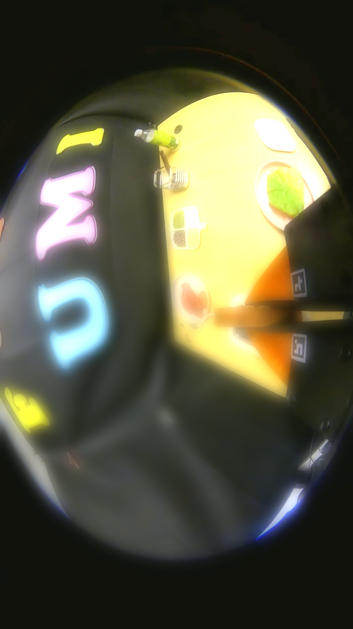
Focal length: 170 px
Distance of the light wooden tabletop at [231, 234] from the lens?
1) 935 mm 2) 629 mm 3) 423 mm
3)
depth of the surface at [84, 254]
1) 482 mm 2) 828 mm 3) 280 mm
1)
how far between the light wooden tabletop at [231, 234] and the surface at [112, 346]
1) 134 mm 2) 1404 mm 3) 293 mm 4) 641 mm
4)
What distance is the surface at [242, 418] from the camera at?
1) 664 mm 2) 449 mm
1)
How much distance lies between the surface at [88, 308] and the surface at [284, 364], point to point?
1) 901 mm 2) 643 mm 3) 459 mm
2)
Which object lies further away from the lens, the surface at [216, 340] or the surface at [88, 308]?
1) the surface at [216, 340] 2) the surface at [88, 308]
1)
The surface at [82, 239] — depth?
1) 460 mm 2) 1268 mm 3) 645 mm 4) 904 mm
1)
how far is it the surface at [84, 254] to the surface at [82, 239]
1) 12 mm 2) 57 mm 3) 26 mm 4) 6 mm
2)
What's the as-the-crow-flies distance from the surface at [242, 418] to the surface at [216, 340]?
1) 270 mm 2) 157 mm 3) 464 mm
3)
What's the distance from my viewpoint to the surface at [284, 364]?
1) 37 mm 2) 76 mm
2)
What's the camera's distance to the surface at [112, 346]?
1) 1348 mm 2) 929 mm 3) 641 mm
3)
